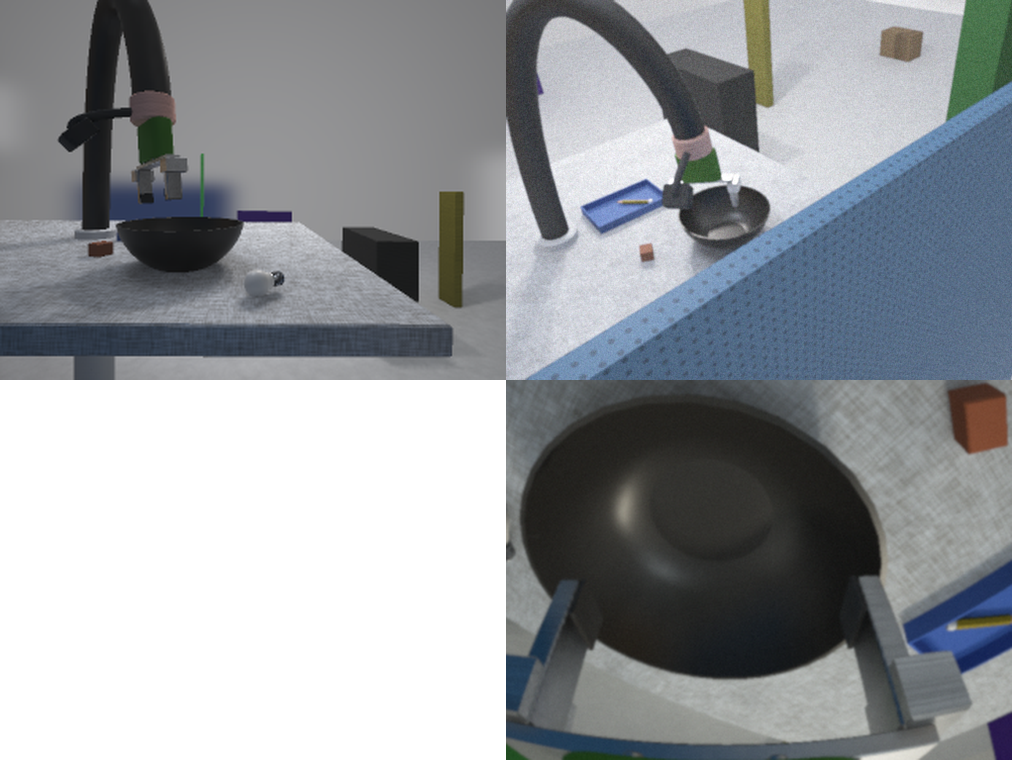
* **the block near (979, 418) distance from lens:** 14.1 centimeters.
* **the bowl near (702, 534) z distance from camera:** 23.0 centimeters.
* **the point at (721, 597) depth estimate:** 25.4 centimeters.
